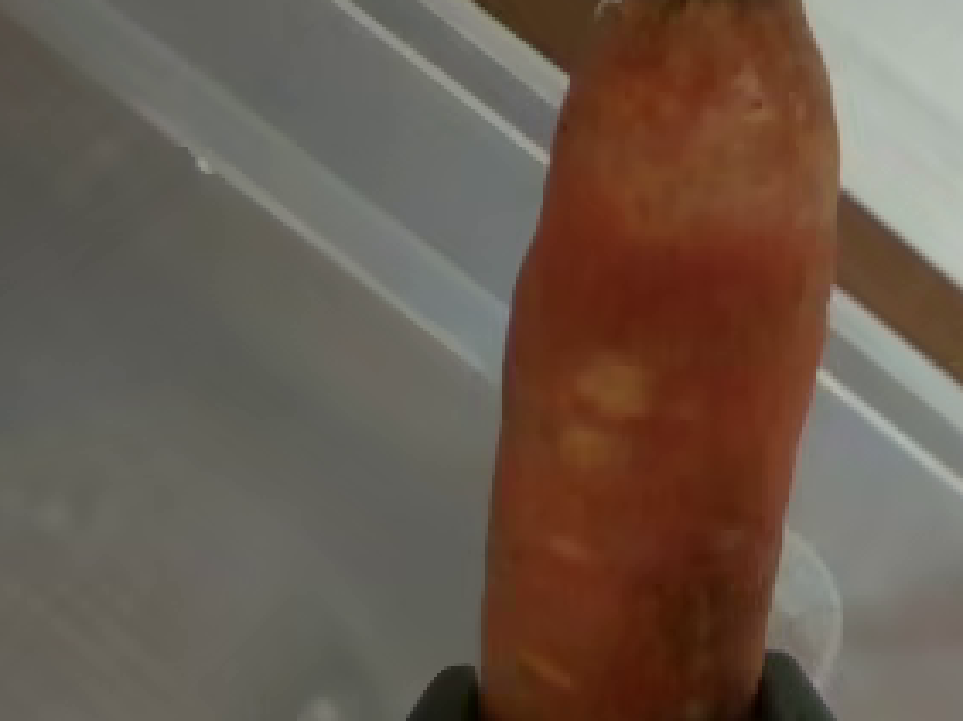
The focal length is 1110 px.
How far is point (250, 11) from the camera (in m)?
0.229
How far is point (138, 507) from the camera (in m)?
0.238
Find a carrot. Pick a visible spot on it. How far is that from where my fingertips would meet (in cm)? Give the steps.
Where the fingertips would meet: at (615, 719), depth ≈ 9.5 cm
Carrot: at (674, 275), depth ≈ 7.4 cm
Forward = object depth - fingertip depth = 7.4 - 9.5 = -2.1 cm
Right of the fingertips ≈ 0.4 cm
Down from the fingertips ≈ -3.7 cm
Straight-line distance = √(forward² + right² + down²) = √((-2.1)² + 0.4² + (-3.7)²) = 4.3 cm
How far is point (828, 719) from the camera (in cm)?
8.0
